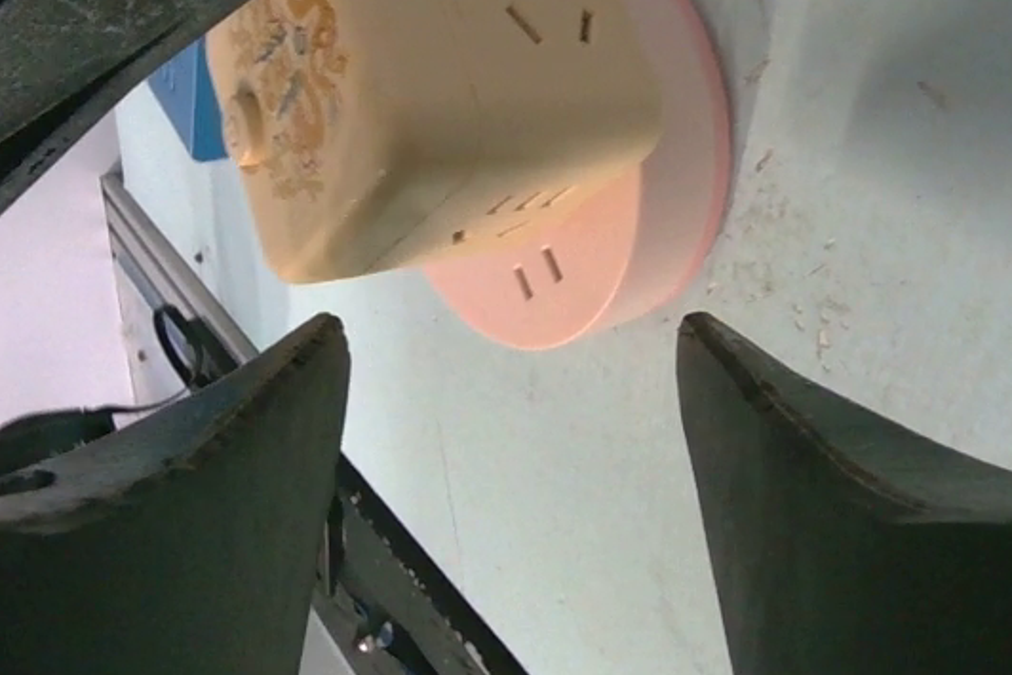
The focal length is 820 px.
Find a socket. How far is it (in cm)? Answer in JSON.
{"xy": [436, 82], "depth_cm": 11.6}
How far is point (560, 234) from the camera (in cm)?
18.0
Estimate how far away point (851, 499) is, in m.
0.071
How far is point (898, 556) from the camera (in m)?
0.062
